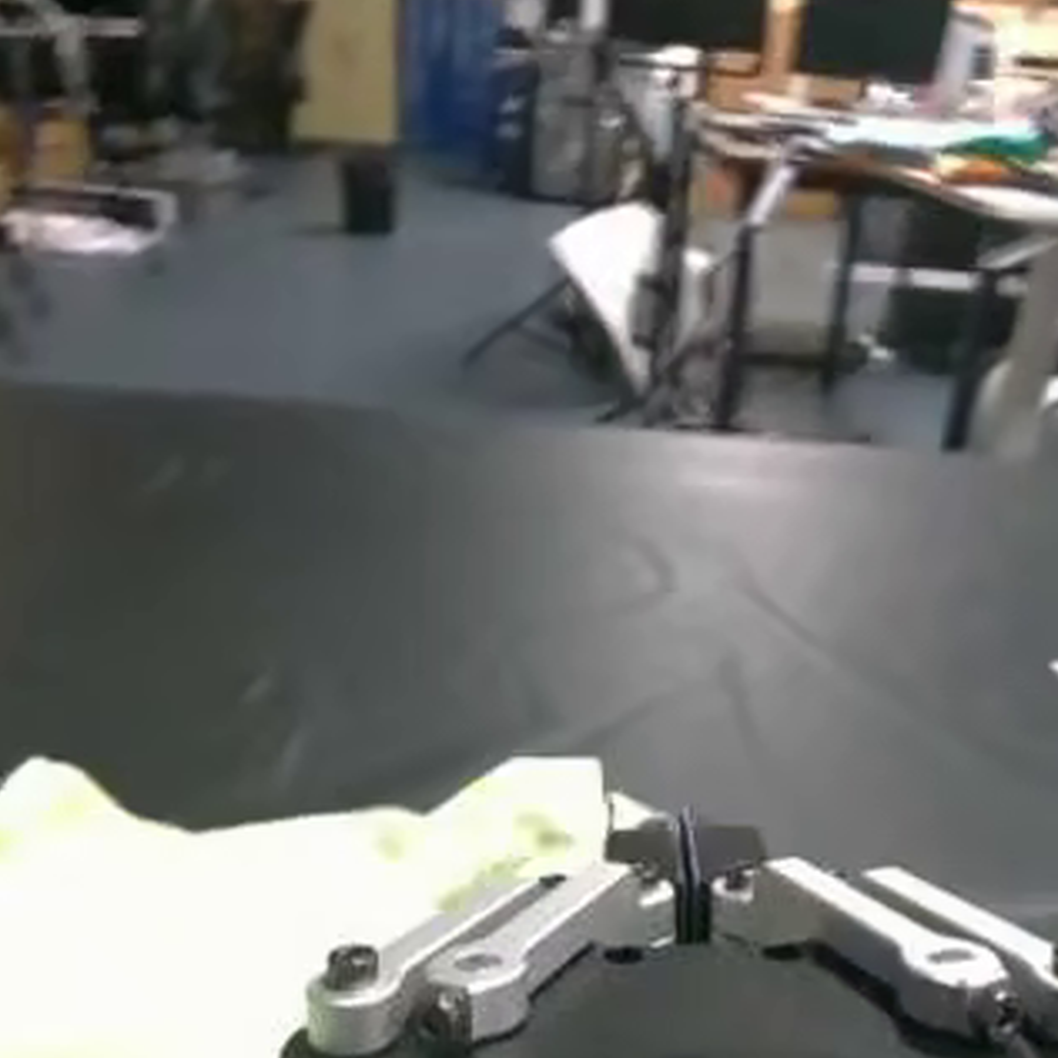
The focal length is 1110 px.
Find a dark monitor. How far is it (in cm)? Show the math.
Location: (875, 18)
Edge pixels: (801, 18), (944, 32)
Size in pixels = √((944 - 801)² + (32 - 18)²) = 144 px
Physical size ≈ 45.6 cm
Distance from the camera = focal length × physical size / size in pixels = 1110 × 45.6 / 144 = 351.5 cm
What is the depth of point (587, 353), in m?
3.401
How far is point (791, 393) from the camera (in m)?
3.243
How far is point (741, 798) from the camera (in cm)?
27.8
